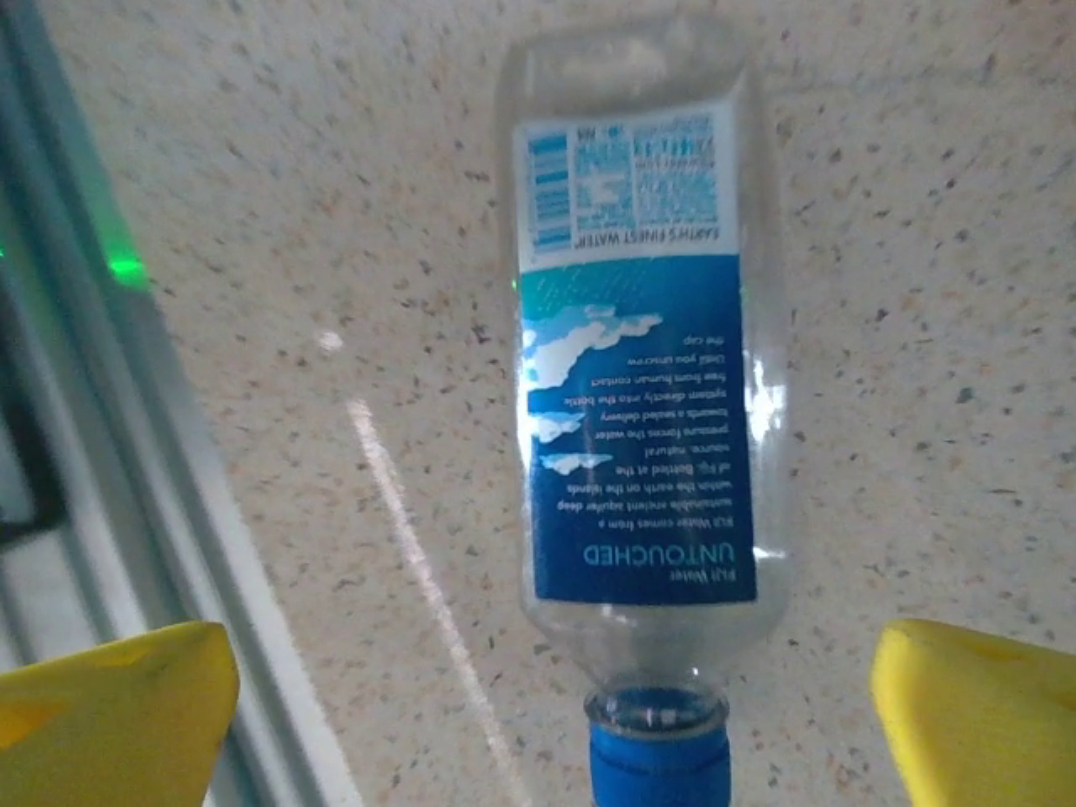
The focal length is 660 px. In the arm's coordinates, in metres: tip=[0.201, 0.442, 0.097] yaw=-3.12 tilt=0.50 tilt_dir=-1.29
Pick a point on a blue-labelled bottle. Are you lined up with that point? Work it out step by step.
Blue-labelled bottle: at (648, 387)
Spot straight below the gripper: (571, 603)
Error right in the image ≈ 0.015 m
Error up in the image ≈ 0.040 m
Image right, in the arm's axes = (cos(yaw), sin(yaw)) = (cos(-3.12), sin(-3.12)) = (-1.000, -0.022)
Image up, in the arm's axes = (-sin(yaw), cos(yaw)) = (0.022, -1.000)
Move = error right × image right + error up × image up = 0.015 × (-1.000, -0.022) + 0.040 × (0.022, -1.000) = (-0.014, -0.040) m
Goal = tip + move = (0.201, 0.442) + (-0.014, -0.040) = (0.187, 0.402) m
Distance to move = √((-0.014)² + (-0.040)²) = 0.042 m
Lined up (within 0.02 m)? 0.042 ≥ 0.02, so no
